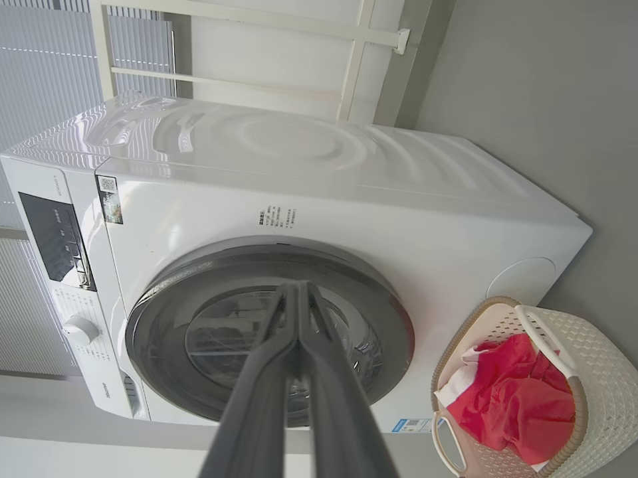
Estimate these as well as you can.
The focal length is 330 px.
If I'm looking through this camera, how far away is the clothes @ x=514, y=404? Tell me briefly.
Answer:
I'd say 426 millimetres.
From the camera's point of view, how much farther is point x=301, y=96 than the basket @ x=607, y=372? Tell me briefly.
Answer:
Around 916 millimetres, I think.
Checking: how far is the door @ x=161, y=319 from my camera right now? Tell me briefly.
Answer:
468 millimetres, roughly.
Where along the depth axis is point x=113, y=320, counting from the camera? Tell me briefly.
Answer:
The depth is 508 millimetres.
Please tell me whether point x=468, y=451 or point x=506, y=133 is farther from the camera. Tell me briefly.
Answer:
Farther: point x=506, y=133
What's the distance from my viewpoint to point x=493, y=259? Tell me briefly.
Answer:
496 millimetres from the camera.
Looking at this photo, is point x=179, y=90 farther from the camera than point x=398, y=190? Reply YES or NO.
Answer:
YES.
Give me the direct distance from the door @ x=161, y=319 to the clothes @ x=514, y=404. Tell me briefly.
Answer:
My estimate is 503 millimetres.
